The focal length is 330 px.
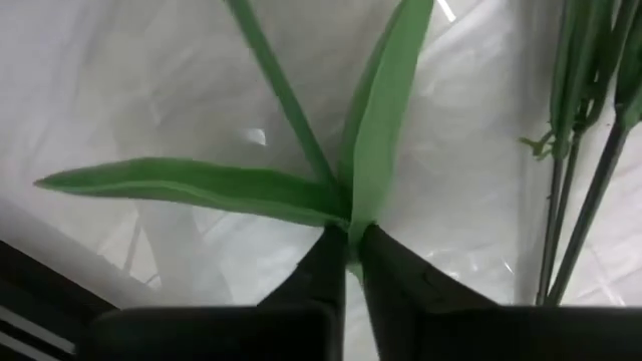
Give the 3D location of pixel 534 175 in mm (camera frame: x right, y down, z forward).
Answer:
(62, -2, 94)

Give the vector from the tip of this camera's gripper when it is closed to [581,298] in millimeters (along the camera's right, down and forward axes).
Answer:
(82, 23, 6)

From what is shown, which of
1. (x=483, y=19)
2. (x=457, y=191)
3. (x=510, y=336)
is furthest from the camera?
(x=457, y=191)

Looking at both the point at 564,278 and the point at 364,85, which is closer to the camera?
the point at 364,85

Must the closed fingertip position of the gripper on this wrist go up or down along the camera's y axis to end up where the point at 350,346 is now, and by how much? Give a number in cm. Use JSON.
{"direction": "down", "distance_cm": 4.7}

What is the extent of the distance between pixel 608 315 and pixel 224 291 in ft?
0.340

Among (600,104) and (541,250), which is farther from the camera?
(541,250)

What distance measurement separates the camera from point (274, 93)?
0.282 ft

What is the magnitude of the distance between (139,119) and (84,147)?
1.9 centimetres

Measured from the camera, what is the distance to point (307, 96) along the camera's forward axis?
8.4 centimetres

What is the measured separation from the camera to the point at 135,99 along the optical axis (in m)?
0.085

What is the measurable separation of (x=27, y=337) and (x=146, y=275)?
5.8 centimetres

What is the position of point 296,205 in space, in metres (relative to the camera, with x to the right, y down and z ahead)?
(-0.007, 0.006, 0.091)

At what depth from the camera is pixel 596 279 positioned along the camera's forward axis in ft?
0.360

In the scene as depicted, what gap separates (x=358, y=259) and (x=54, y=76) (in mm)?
97

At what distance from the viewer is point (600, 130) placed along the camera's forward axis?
0.294 ft

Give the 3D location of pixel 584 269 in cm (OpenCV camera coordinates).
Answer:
(8.8, 2.9, 10.8)

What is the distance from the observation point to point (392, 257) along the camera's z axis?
0.081 metres

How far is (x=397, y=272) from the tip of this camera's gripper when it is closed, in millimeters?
36

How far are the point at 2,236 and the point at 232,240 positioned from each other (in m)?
0.074

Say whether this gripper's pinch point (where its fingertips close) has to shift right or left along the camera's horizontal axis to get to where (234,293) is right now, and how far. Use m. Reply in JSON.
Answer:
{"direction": "left", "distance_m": 0.042}

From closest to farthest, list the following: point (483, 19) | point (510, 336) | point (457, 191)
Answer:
point (510, 336), point (483, 19), point (457, 191)

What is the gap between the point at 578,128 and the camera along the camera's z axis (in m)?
0.088

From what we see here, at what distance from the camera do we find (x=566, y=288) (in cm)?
11.3

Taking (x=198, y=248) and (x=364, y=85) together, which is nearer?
(x=364, y=85)

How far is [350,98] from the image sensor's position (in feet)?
0.267

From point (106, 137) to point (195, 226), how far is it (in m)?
0.035
